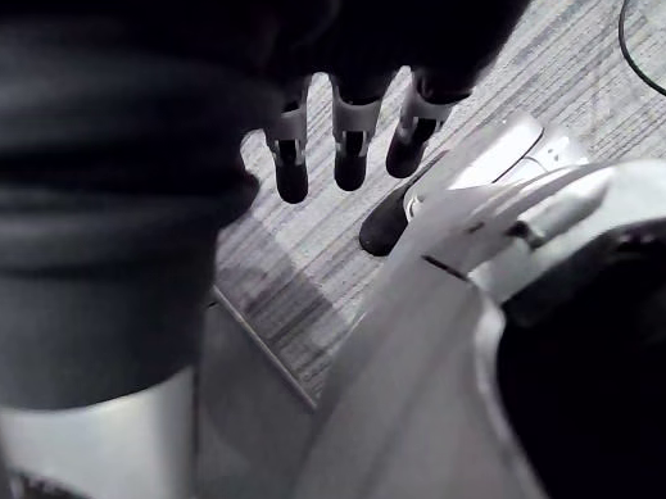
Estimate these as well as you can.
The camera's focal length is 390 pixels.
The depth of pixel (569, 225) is 12 centimeters.
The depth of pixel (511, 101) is 55 centimeters.
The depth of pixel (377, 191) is 59 centimeters.
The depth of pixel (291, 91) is 7 centimeters.
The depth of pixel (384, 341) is 10 centimeters.
